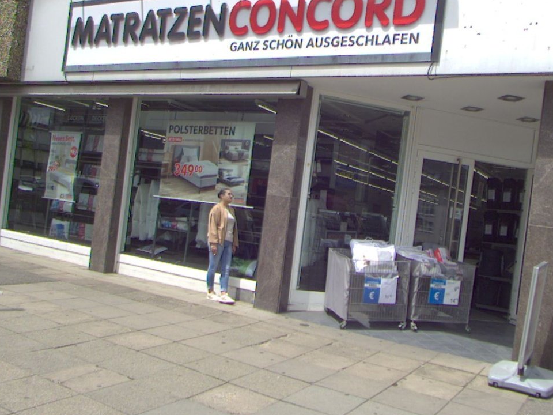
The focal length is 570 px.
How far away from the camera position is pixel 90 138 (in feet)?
36.3

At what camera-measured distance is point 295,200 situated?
7.36 meters

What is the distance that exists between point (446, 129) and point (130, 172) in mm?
4967

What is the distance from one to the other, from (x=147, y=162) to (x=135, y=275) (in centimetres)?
218

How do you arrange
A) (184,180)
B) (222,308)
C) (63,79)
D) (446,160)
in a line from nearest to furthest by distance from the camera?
(222,308) → (446,160) → (184,180) → (63,79)

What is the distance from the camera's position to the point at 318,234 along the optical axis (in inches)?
336

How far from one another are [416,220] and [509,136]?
73.7 inches

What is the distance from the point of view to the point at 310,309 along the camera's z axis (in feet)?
24.7

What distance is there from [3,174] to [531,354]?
958 cm

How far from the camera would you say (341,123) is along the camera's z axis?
10052 millimetres

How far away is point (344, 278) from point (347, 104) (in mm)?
2329

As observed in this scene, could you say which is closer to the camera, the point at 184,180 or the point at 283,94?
the point at 283,94

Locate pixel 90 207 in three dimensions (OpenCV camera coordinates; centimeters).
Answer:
(-354, 0, 1089)

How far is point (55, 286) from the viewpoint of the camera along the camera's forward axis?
7.62 m

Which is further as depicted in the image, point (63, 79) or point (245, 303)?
point (63, 79)

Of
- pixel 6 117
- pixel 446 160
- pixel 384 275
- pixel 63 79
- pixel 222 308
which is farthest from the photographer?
pixel 6 117

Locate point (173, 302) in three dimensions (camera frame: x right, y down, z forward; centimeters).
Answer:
(-133, 119, 738)

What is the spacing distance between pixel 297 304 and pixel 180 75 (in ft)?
11.3

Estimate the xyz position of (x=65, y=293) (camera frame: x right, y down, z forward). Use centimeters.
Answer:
(-266, 104, 722)

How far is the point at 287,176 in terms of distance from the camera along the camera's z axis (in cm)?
738

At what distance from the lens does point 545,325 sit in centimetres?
560

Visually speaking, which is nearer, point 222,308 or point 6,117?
point 222,308

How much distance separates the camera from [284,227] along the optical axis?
733 cm
